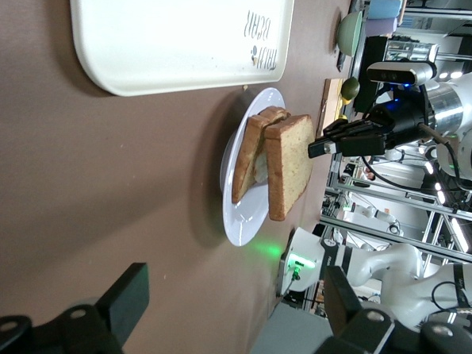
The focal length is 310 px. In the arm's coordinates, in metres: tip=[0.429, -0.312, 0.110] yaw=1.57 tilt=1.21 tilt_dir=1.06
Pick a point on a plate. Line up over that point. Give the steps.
Plate: pixel (243, 217)
Going straight down, the gripper lands at: (80, 225)
Gap right in the picture ~ 0.201 m
Gap up in the picture ~ -0.149 m (measured parallel to the ground, though from here the point appears above the landing spot)
Picture right, in the arm's axes = (cos(yaw), sin(yaw)) = (cos(1.57), sin(1.57)) = (0.001, 1.000)
Picture up, in the arm's axes = (-sin(yaw), cos(yaw)) = (-1.000, 0.001)
Move = gap right * picture right + gap up * picture up = 0.201 * (0.001, 1.000) + (-0.149) * (-1.000, 0.001) = (0.149, 0.201) m
Target = tip + move = (0.429, -0.312) + (0.149, 0.201) = (0.578, -0.111) m
Distance to move = sqrt(0.149**2 + 0.201**2) = 0.250 m
Lined up before the move (within 0.02 m)? 0.250 >= 0.02, so no
